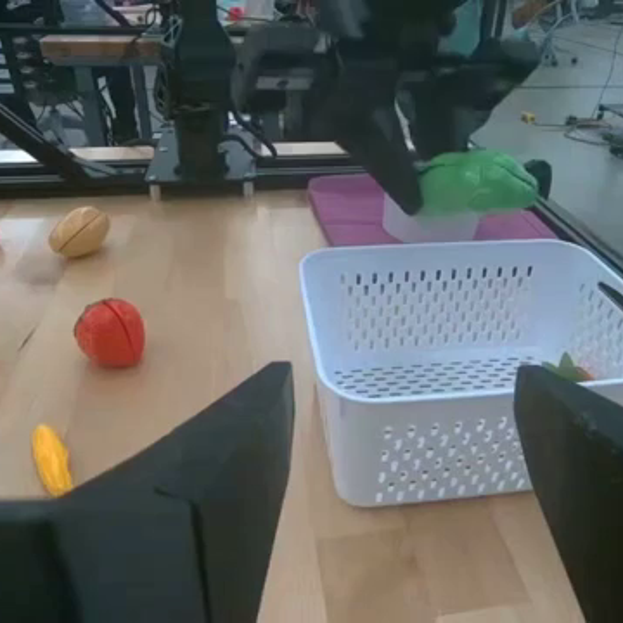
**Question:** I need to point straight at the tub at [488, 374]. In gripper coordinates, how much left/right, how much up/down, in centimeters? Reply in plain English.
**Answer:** Go 9.0 cm to the right and 12.8 cm down.

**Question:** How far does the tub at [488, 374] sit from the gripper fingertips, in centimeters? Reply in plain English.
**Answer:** Looks like 30.4 cm.

